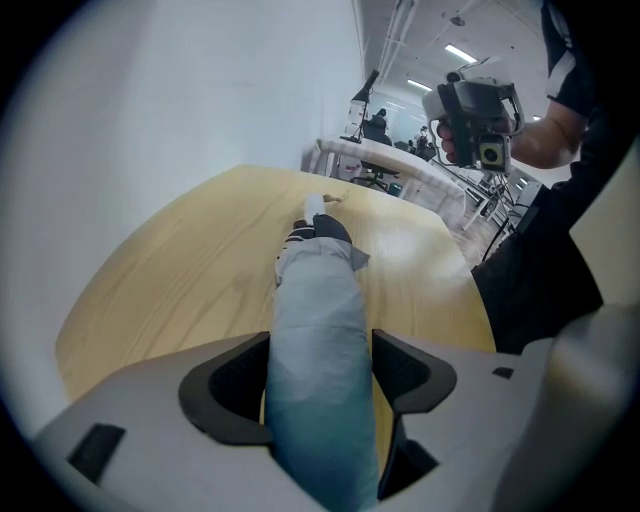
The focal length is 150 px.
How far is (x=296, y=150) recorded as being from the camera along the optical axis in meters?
0.772

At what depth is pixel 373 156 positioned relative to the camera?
0.763 metres

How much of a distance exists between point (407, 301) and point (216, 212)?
0.324 m

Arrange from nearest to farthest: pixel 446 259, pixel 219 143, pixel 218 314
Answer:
pixel 218 314 < pixel 446 259 < pixel 219 143

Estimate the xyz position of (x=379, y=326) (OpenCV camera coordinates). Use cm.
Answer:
(6.3, 7.2, 14.4)

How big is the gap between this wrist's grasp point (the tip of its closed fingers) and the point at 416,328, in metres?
0.114

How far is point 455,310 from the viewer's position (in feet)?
0.546

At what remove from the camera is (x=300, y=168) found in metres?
0.937

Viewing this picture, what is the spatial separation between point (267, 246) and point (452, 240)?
1.274ft

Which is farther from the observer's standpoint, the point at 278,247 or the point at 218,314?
the point at 278,247

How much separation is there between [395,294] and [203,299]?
219 millimetres

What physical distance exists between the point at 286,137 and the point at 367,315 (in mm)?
811

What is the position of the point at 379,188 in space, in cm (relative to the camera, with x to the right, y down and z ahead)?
(87.8, -100.8, 199.5)

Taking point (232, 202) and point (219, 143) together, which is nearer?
point (232, 202)

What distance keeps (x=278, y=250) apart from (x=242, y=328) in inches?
4.03

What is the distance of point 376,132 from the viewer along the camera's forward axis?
5.460 ft

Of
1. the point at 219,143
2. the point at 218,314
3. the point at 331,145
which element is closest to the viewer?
the point at 218,314

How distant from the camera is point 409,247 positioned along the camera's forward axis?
9.32 inches

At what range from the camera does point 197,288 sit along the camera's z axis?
0.458 ft

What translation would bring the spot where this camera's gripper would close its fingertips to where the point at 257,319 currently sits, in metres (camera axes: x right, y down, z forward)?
(-0.066, 0.005, 0.022)

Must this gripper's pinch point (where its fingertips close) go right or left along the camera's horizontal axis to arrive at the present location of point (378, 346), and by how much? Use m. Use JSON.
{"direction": "right", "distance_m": 0.034}

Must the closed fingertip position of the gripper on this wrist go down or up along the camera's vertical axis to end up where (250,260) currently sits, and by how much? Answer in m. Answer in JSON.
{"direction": "up", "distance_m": 0.050}

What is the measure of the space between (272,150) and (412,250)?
0.647 meters

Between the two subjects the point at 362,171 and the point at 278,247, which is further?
the point at 362,171

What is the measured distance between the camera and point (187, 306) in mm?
124

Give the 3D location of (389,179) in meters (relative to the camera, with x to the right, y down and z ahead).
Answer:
(1.061, -1.181, 2.007)

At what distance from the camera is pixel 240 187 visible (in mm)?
299
